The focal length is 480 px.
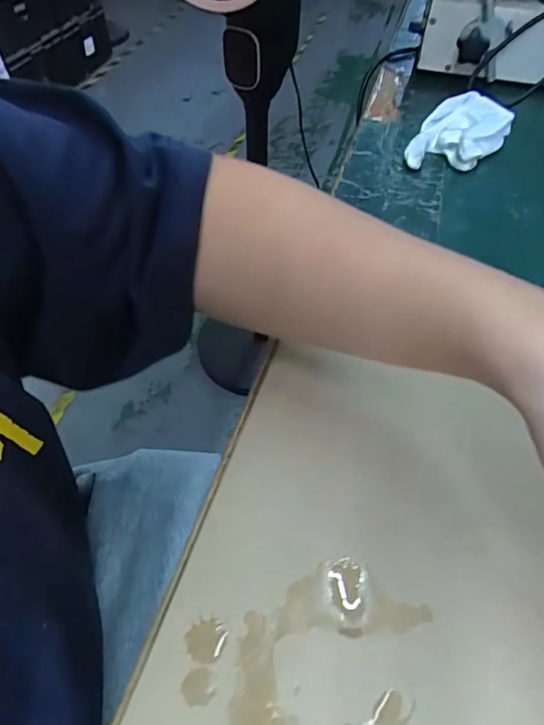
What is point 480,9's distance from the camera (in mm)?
498

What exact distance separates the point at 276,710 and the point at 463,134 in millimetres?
460

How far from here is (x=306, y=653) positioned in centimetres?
20.3

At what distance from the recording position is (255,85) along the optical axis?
734mm

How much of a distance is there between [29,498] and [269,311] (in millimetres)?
155

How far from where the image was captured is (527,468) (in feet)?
0.787

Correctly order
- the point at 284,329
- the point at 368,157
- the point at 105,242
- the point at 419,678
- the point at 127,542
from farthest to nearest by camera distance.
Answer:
the point at 368,157, the point at 127,542, the point at 284,329, the point at 105,242, the point at 419,678

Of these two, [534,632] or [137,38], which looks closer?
[534,632]

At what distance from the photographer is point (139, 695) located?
0.627ft

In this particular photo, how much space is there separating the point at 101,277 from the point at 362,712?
21.6 centimetres

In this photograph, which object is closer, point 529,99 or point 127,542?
point 127,542

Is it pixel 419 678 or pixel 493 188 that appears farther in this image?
pixel 493 188

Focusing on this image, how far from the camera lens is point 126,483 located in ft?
1.395

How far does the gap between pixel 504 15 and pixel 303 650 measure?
2.013 feet

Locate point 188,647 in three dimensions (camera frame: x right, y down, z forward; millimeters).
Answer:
(-35, 119, 202)

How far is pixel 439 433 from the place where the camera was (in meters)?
0.259

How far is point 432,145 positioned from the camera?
449 millimetres

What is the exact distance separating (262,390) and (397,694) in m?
0.159

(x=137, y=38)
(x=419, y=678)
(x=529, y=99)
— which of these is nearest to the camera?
(x=419, y=678)

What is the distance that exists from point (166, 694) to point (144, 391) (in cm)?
103.6

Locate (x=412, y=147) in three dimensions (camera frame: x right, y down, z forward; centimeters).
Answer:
(12.9, -19.7, 44.5)

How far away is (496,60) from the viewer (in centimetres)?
52.1

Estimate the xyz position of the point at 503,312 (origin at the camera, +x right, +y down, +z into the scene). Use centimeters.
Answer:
(8.4, -1.8, 17.5)
